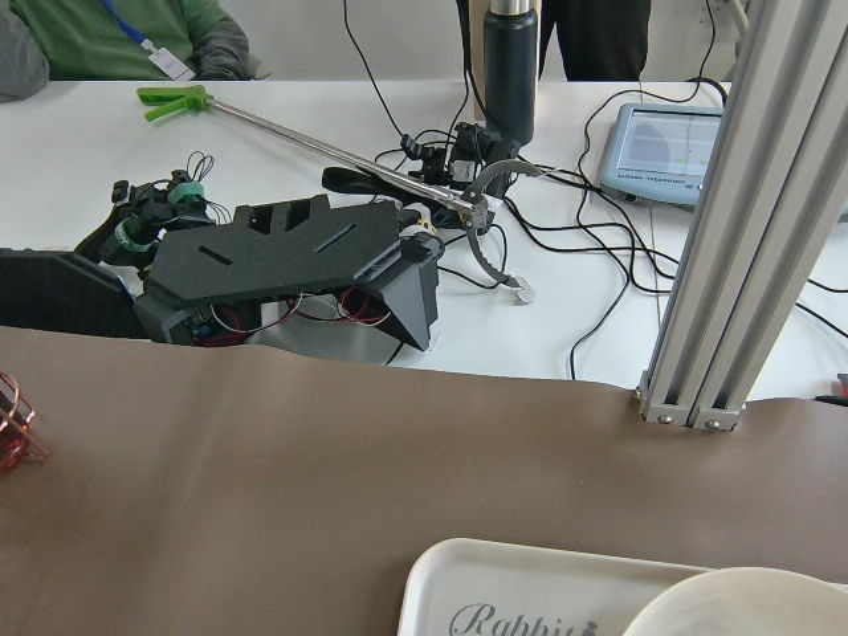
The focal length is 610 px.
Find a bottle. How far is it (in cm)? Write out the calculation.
Pixel: (510, 25)
Edge pixels: (485, 72), (537, 72)
Apparent size = 537 - 485 = 52 px
True size ~ 7.0 cm
Depth = focal length * true size / apparent size = 610 * 7.0 / 52 = 82.1 cm
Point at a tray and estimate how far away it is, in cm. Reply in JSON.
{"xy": [469, 586], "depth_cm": 38.8}
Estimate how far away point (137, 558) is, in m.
0.422
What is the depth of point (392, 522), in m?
0.423
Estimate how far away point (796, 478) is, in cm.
41.4
